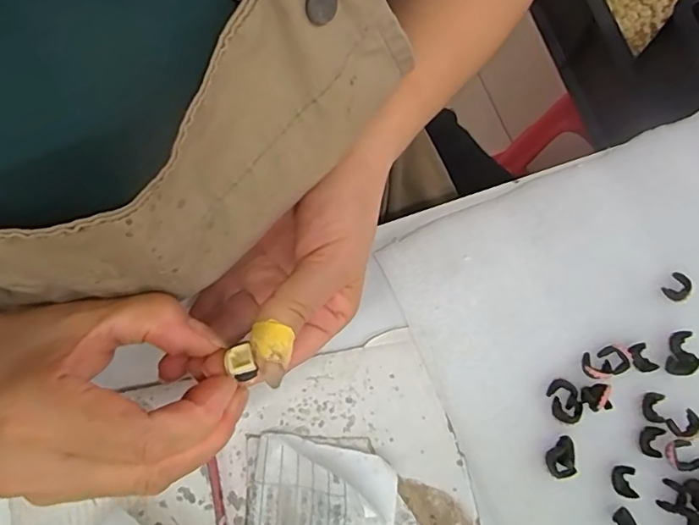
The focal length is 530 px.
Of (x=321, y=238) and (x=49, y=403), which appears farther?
(x=321, y=238)

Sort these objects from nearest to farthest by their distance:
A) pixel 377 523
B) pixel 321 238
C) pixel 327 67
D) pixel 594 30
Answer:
pixel 327 67 → pixel 321 238 → pixel 377 523 → pixel 594 30

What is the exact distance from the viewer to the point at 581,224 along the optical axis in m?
0.312

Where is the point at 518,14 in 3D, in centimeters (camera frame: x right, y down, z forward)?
(9.8, -14.3, 31.0)

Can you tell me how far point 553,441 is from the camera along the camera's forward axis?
0.932 ft

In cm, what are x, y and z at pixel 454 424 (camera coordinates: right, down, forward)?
(5.7, 8.8, 29.0)

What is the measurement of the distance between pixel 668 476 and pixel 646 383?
0.048 meters

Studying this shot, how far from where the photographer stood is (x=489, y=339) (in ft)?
0.972

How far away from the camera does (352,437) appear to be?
0.286 m

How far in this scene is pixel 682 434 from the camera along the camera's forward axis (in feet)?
0.925

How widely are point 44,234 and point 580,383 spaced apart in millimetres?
263

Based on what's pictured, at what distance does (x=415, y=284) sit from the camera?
11.90 inches

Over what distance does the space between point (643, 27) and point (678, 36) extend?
27.1 cm

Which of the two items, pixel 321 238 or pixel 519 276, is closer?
pixel 321 238

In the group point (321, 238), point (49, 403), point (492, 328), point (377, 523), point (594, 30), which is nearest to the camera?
point (49, 403)

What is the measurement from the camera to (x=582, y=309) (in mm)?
299

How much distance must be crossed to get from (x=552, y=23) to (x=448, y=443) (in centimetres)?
57.4

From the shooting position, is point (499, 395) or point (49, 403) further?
point (499, 395)

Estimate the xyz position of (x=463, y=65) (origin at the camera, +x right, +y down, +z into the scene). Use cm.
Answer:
(6.2, -10.8, 29.3)

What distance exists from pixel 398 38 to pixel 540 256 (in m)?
0.154

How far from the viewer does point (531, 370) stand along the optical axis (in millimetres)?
294

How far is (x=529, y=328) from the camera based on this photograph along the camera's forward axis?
0.978ft

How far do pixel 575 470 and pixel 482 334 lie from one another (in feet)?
0.275
